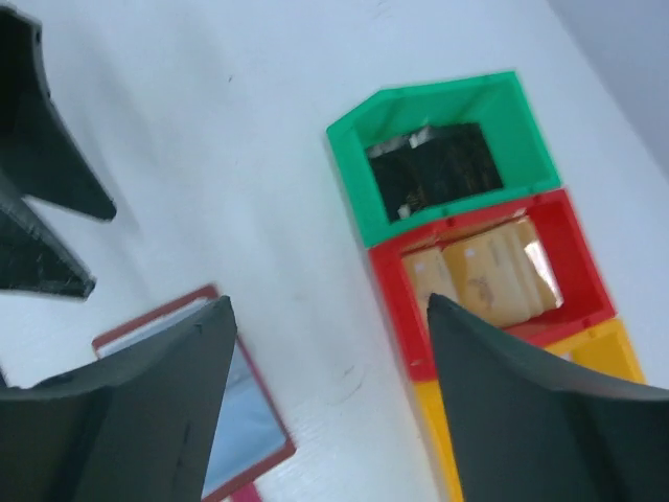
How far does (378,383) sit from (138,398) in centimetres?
31.2

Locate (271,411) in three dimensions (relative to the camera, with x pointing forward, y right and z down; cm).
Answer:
(33.3, -5.3, 12.7)

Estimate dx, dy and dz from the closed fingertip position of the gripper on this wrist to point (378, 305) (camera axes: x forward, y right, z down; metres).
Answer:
(0.233, 0.042, 0.029)

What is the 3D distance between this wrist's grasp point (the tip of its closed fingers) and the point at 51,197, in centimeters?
21.8

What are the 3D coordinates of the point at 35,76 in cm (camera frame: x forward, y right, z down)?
(23.0, -17.1, -10.2)

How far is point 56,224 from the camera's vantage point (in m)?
0.34

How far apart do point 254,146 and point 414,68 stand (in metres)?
0.21

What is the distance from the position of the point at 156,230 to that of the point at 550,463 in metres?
0.35

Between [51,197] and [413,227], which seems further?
[413,227]

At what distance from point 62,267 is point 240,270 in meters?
0.18

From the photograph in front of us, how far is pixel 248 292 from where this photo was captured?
35.8 centimetres

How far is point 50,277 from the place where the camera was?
18.5 cm

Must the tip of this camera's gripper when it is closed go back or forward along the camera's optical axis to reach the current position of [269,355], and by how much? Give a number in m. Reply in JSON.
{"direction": "forward", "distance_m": 0.201}

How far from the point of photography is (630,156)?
0.49 meters

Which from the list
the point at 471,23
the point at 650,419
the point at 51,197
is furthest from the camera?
the point at 471,23

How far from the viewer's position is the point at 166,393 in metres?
0.09

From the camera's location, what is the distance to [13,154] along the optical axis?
24.2cm

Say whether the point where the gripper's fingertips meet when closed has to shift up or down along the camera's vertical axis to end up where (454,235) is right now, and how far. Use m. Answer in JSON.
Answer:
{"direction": "up", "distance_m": 0.036}

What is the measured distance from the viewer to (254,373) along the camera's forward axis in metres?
0.34

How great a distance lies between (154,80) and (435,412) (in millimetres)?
392

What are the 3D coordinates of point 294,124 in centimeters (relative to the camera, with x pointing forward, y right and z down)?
(40.5, -4.1, -13.1)

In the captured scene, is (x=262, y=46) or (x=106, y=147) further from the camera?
(x=262, y=46)

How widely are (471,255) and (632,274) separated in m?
0.21

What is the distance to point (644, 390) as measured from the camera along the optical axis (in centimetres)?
6.6

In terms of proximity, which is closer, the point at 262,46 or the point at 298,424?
the point at 298,424

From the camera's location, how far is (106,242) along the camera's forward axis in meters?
0.34

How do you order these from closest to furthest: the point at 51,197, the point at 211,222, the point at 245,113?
the point at 51,197, the point at 211,222, the point at 245,113
